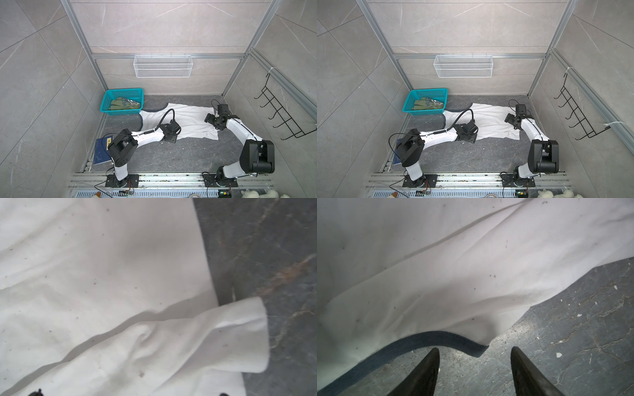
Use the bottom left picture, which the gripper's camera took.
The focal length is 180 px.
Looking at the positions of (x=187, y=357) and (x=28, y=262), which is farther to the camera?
(x=28, y=262)

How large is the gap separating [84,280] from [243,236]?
158mm

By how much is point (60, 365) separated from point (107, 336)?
64mm

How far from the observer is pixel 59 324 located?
18.9 cm

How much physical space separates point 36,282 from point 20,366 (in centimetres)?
9.6

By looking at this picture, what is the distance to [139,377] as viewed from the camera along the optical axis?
0.544 feet

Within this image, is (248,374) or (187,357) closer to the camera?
(187,357)

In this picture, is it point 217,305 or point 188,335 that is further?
point 217,305

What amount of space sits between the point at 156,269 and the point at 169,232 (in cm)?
3.5

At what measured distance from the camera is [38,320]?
19.1cm

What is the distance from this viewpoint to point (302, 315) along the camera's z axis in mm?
177

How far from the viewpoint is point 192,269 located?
0.595ft

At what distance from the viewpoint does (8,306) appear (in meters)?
0.193

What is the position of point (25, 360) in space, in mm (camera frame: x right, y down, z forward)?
(-155, 70, 192)

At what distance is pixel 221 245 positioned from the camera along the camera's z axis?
0.591 ft

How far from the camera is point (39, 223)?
0.191 m

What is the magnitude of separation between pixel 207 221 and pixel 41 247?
0.179m

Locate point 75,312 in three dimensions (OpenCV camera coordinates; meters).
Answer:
(-0.092, 0.016, 0.188)

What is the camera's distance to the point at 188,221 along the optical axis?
18.1 cm

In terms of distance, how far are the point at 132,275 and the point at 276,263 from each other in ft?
0.420

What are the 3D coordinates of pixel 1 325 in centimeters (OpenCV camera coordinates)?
(-19.0, 3.2, 19.4)
